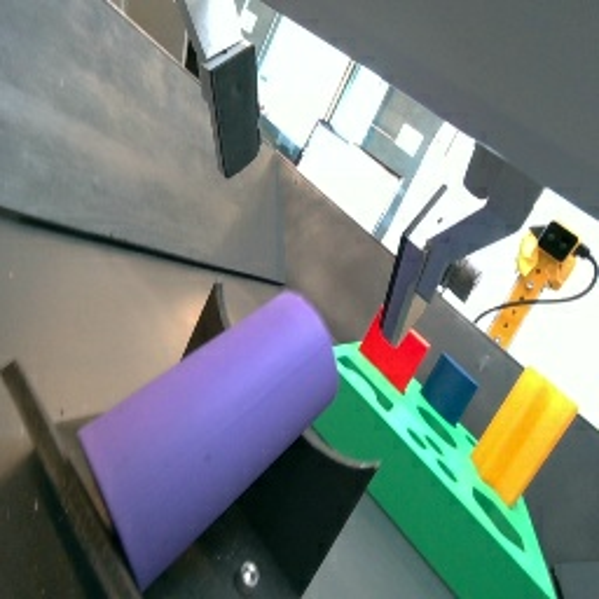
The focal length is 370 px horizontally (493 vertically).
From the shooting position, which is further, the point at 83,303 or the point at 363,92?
the point at 363,92

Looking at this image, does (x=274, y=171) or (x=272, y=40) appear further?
(x=272, y=40)

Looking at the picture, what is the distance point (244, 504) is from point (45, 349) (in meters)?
0.13

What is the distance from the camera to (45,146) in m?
0.30

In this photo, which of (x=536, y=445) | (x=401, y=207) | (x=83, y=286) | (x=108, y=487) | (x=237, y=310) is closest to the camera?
(x=108, y=487)

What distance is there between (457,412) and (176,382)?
1.356 ft

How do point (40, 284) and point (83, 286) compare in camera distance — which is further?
point (83, 286)

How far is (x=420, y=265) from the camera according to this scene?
11.2 cm

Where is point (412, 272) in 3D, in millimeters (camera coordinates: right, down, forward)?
(38, -6, 115)

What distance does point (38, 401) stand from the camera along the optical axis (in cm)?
13.4

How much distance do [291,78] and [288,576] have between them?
3812 millimetres

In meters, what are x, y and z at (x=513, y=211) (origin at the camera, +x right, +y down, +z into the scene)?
(0.053, -0.016, 0.088)

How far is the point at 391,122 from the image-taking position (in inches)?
121.87

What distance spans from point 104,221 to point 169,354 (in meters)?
0.13

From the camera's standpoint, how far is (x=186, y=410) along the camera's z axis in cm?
13.1

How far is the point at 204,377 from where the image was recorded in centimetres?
14.0

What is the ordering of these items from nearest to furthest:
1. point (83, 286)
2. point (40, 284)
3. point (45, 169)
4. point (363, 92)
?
point (40, 284) < point (83, 286) < point (45, 169) < point (363, 92)

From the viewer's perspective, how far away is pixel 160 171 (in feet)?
1.38

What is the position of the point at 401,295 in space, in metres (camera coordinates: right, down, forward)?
(0.036, -0.001, 0.122)

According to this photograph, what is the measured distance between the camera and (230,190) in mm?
551

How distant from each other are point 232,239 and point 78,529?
440mm

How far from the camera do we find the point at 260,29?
3.74 metres

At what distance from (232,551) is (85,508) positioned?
8.7cm
